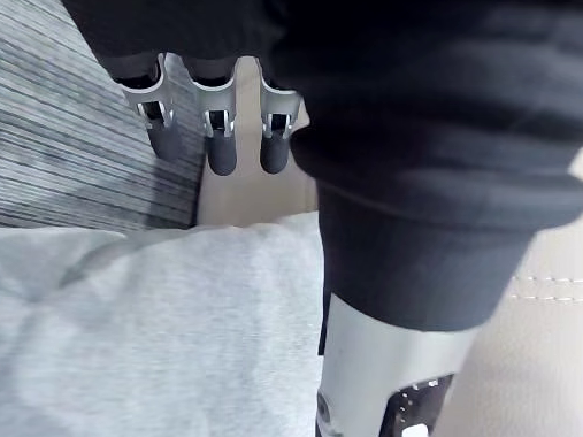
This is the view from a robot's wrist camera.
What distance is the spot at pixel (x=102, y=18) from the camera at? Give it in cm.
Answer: Its depth is about 7.2 cm.
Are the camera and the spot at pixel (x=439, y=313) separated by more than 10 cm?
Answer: Nope
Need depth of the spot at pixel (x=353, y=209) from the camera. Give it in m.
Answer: 0.060 m from the camera.
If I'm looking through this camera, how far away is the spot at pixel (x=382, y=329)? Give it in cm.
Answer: 6.4 cm.
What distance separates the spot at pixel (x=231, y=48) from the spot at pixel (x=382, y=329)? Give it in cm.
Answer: Estimated: 6.6 cm.
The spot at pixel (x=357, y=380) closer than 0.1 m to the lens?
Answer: Yep
